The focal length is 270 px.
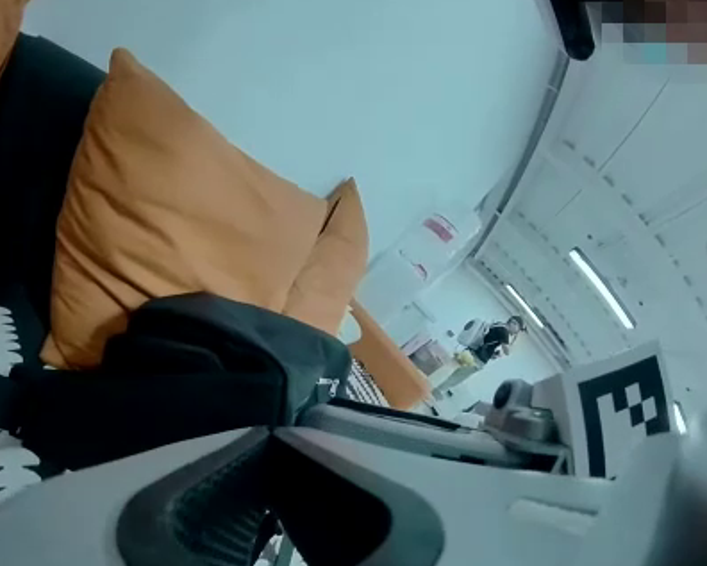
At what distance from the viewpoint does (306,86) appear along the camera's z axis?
1.640 feet

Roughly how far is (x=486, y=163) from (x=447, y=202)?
697mm

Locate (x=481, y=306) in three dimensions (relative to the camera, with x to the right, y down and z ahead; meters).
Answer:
(2.777, 0.472, 5.940)

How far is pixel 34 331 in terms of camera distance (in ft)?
0.543

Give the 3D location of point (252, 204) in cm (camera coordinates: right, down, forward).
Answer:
(-13.3, -11.0, 34.4)

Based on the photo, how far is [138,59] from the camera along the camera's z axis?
237 millimetres

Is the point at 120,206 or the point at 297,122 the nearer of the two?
the point at 120,206

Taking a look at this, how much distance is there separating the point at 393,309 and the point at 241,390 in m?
1.442

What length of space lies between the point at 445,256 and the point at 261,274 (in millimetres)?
1345

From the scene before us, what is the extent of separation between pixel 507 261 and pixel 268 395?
609.9cm

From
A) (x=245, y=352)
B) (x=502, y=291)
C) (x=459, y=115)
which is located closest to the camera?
(x=245, y=352)

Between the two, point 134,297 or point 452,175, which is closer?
point 134,297

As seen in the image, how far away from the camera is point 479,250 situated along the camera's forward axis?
5964 millimetres

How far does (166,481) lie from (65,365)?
29.3cm

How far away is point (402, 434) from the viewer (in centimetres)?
12.9

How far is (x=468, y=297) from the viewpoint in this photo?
601.3 centimetres

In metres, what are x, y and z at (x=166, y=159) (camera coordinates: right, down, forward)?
(-0.184, -0.134, 0.222)

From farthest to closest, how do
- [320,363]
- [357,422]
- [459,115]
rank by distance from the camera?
[459,115]
[320,363]
[357,422]

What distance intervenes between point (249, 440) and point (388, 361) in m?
1.029

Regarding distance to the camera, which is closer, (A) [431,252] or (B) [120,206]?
(B) [120,206]

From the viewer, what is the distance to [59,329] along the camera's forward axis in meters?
0.177

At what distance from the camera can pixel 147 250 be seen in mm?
237

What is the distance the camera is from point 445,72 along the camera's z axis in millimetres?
823
